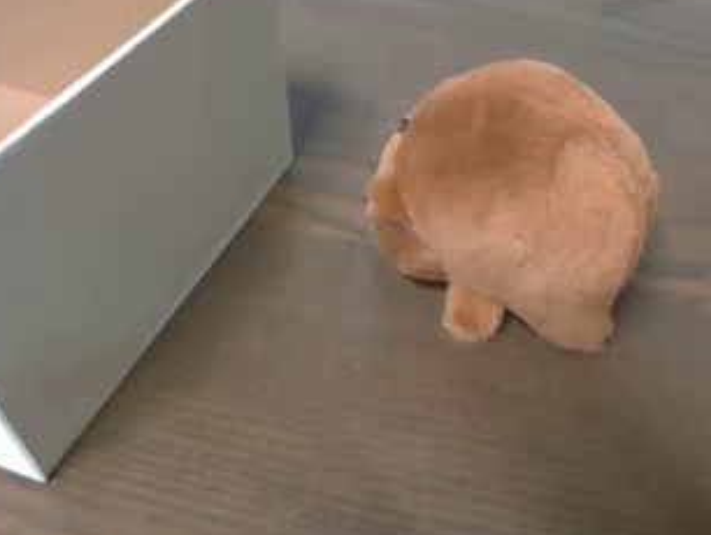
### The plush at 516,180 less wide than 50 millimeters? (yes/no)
no

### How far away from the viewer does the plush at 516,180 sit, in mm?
244 millimeters

